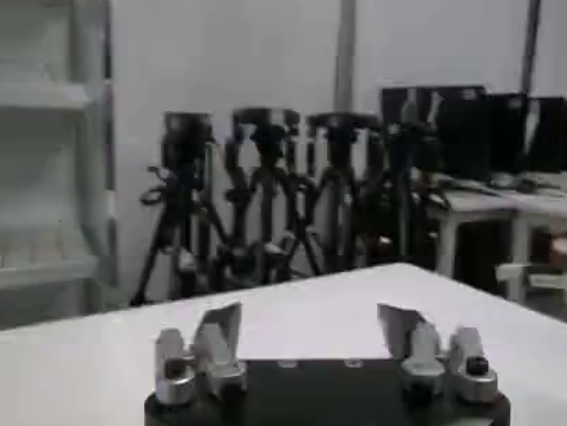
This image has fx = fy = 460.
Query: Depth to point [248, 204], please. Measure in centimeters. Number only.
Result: 130.9
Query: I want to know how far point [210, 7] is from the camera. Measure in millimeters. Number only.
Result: 1598
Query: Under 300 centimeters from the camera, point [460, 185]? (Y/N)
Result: Y
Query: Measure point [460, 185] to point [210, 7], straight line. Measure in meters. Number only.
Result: 1.255
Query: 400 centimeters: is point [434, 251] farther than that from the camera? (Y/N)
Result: N
